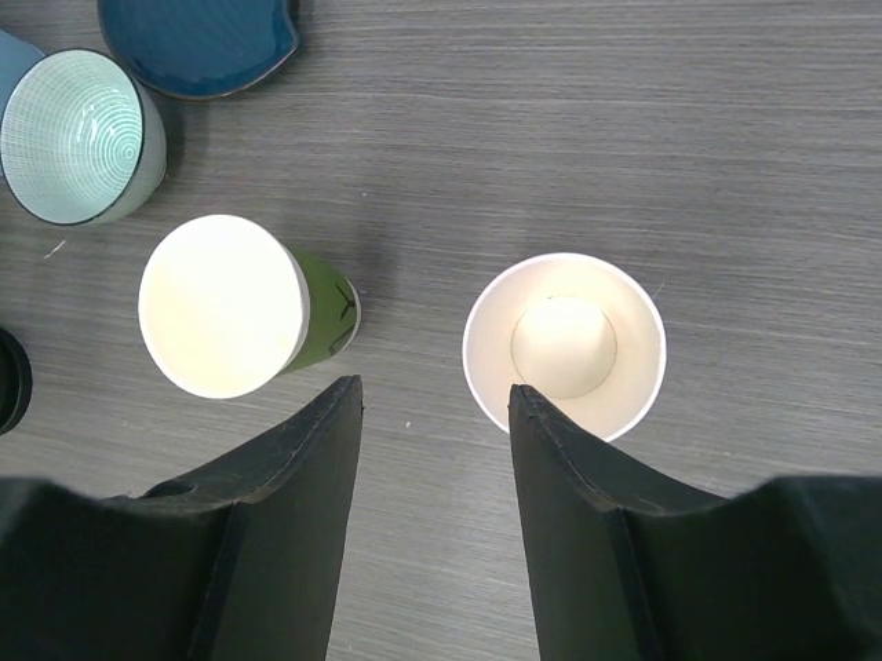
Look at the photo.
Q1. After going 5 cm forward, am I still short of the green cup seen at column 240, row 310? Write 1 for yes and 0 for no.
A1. 1

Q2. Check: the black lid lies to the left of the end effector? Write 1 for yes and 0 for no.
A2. 1

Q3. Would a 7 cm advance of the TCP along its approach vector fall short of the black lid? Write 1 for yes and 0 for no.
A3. 1

